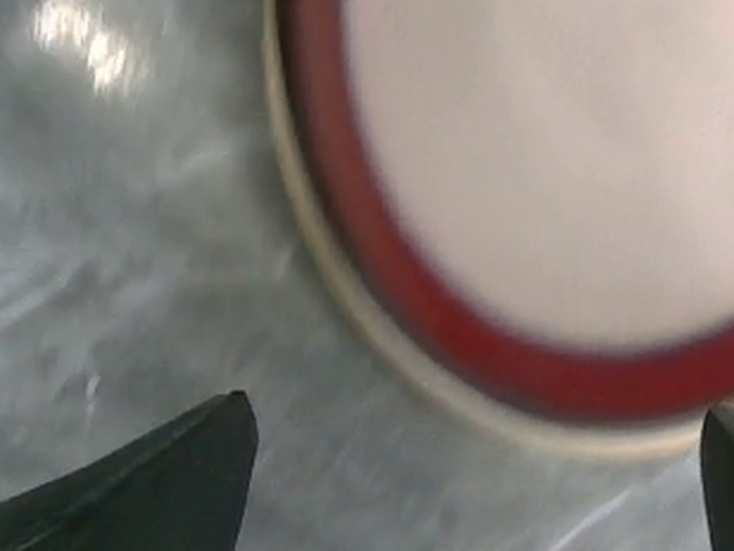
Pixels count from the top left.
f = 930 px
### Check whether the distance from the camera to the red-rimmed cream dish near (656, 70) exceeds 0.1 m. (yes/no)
yes

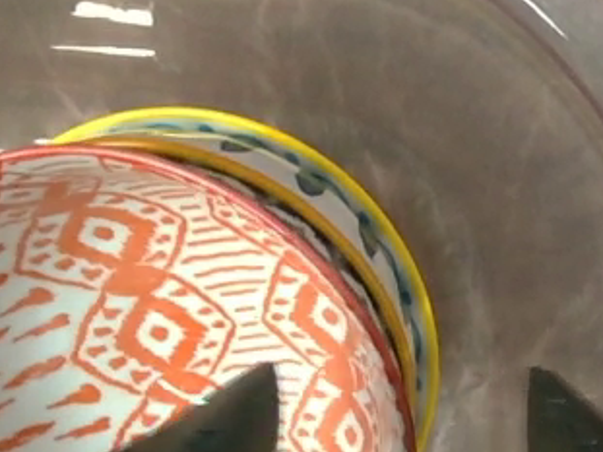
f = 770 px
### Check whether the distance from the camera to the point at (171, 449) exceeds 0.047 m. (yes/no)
yes

